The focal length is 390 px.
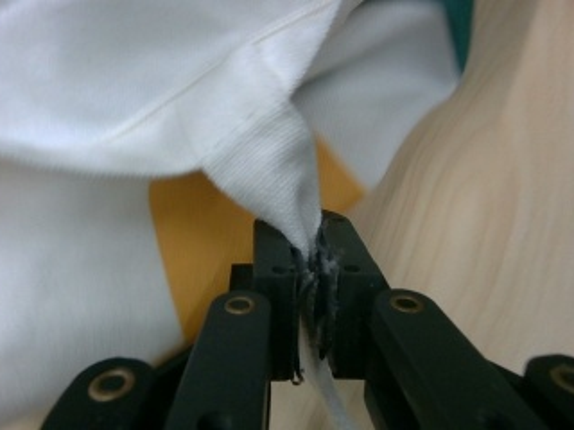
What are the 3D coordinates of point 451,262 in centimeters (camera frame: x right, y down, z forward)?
(5.3, 1.6, 13.0)

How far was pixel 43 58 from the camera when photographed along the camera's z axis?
0.123 metres

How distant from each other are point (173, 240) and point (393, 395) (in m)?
0.078

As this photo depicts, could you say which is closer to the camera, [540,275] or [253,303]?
[253,303]

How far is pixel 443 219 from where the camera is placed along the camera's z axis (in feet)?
0.444

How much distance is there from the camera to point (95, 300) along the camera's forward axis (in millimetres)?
109

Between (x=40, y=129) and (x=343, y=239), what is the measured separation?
0.105m

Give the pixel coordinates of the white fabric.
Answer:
(273, 162)

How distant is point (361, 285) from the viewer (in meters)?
0.076

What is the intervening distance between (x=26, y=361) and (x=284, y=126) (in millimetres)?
93

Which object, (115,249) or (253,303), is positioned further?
(115,249)

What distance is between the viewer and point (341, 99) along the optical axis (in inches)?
5.32

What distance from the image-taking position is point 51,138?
12.2 cm

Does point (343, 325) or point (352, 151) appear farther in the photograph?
point (352, 151)

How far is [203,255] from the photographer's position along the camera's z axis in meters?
0.115

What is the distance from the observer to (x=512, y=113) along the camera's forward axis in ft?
0.490

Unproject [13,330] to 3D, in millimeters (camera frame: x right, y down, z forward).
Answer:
(-77, 33, 105)

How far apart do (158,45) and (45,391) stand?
11.3 centimetres
